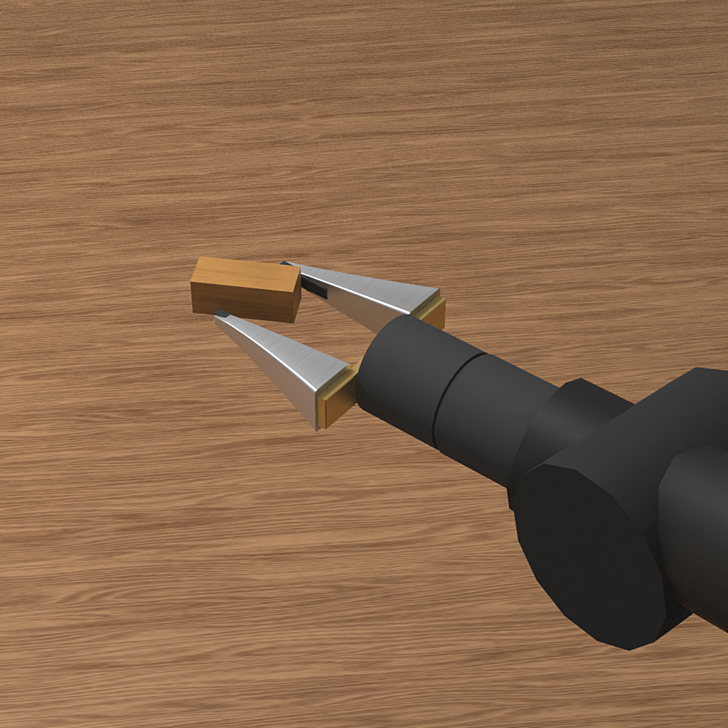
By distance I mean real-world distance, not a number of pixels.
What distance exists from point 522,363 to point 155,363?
51.0 centimetres

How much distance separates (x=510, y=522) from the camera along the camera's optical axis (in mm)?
2208

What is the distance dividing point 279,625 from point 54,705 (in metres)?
0.273

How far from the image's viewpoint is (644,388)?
2.406 metres

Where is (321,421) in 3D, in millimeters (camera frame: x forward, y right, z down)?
(971, -23, 32)

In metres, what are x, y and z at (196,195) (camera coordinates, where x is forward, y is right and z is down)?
(2.813, -0.265, -0.267)

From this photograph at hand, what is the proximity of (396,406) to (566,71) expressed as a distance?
2.218 metres

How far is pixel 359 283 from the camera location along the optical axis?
103.5cm

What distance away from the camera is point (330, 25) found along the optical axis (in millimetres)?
3247

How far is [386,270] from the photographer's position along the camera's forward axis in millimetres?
2638

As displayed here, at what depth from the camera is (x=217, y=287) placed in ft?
3.390

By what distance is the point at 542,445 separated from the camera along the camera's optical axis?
90.7 centimetres

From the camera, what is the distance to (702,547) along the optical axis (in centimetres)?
81.1

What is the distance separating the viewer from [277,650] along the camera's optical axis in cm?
205.1

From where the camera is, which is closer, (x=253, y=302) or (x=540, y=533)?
(x=540, y=533)

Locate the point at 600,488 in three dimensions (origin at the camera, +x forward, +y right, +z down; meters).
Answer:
(0.852, 0.113, 0.060)

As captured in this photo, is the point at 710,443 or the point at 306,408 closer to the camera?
the point at 710,443

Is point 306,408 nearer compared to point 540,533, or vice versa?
point 540,533

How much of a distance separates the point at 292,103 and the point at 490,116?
1.114 ft

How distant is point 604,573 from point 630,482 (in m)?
0.054

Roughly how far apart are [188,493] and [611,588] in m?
1.429
